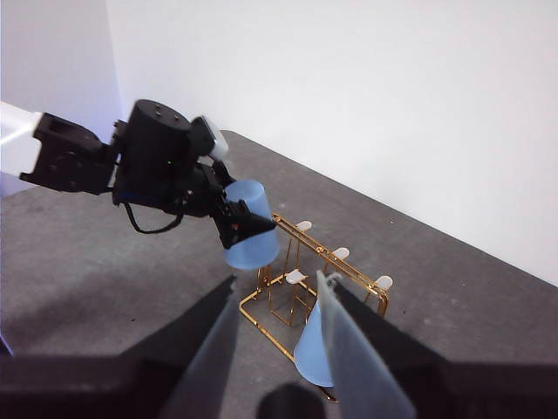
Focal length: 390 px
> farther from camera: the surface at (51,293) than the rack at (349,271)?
yep
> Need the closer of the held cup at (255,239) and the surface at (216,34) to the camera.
The held cup at (255,239) is closer to the camera.
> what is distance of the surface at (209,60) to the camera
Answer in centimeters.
About 113.1 centimeters.
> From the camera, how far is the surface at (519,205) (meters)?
0.770 meters from the camera.
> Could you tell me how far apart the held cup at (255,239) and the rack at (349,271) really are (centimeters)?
Best guess: 14.5 centimeters.
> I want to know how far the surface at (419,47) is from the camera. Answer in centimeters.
75.9 centimeters or so.
